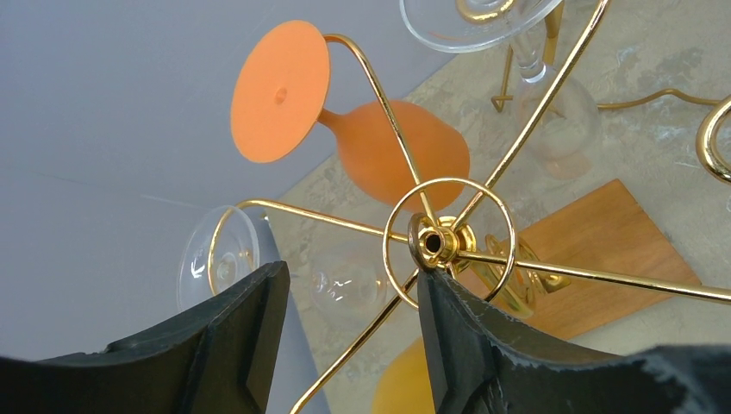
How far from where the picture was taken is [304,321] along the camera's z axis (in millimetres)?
588

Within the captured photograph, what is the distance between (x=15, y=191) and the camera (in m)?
0.40

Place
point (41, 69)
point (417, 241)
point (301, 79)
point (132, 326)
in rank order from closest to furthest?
1. point (417, 241)
2. point (301, 79)
3. point (41, 69)
4. point (132, 326)

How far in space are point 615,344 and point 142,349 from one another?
0.44 m

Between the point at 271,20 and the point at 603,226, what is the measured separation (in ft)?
1.33

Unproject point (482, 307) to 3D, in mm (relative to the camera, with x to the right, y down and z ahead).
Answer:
(29, 25, 95)

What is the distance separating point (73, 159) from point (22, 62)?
0.13 m

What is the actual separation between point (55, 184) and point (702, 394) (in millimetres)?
574

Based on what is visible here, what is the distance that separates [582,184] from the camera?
0.41 m

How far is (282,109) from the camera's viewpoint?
185mm

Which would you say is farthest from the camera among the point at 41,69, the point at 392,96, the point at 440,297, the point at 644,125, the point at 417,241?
the point at 392,96

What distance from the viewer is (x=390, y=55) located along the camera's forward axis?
0.48 meters

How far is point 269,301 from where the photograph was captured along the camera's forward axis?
0.386ft

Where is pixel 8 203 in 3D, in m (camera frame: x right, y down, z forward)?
(-0.383, -0.006, 0.390)

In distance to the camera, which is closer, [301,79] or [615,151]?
[301,79]

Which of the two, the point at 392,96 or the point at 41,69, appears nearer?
the point at 41,69

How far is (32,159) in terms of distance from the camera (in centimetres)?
41.1

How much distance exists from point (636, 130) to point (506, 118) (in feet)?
0.46

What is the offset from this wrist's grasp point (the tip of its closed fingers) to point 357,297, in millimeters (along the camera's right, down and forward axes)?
(-11, 106, 396)

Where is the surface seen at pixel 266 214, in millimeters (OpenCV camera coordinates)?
(-186, 10, 672)

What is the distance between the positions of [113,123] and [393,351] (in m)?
0.44

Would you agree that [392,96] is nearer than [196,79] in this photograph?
No

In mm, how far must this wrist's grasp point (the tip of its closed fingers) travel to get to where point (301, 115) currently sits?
78

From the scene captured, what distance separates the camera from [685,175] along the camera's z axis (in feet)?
1.20

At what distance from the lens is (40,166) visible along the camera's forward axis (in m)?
0.42

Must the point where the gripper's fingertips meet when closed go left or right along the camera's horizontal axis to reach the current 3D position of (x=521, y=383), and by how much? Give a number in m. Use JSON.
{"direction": "right", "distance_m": 0.028}

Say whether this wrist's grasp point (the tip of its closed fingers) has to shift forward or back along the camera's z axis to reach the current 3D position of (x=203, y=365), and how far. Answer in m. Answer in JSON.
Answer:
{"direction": "back", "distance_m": 0.077}
